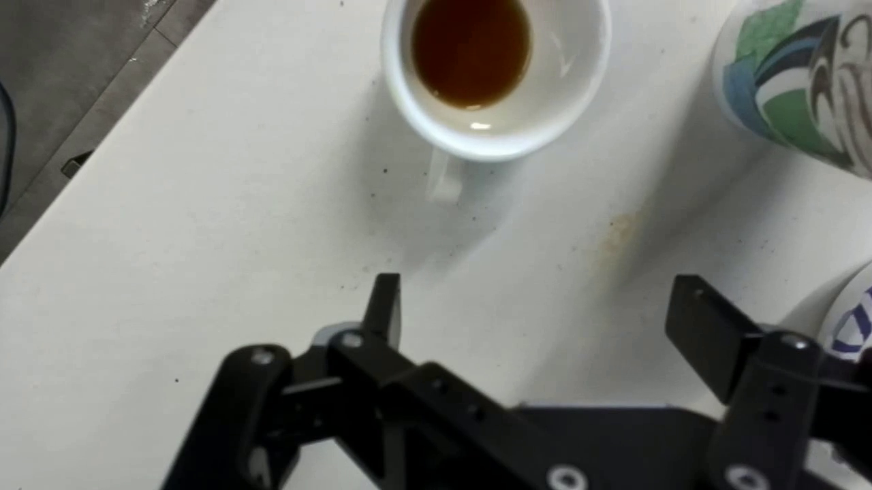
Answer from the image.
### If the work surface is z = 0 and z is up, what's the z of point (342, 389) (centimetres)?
9.8

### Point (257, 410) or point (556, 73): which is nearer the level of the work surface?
point (556, 73)

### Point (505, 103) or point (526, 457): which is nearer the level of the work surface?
point (505, 103)

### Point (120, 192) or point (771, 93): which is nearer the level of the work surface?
point (120, 192)

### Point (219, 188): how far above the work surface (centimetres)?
0.0

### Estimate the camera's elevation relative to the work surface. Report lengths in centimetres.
19.1

